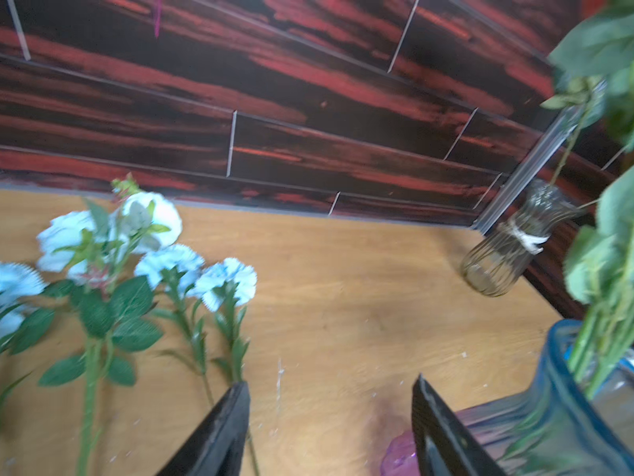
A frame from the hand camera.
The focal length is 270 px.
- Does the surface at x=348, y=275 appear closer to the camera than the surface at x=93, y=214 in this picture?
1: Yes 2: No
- 2
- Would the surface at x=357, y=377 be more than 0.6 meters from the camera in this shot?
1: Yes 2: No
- 2
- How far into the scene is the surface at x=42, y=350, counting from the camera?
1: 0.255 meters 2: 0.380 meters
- 1
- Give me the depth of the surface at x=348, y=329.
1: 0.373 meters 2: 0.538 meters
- 1
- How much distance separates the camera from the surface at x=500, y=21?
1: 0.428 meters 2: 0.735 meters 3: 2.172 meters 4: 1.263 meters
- 1
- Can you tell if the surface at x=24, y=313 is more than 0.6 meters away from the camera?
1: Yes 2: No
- 2
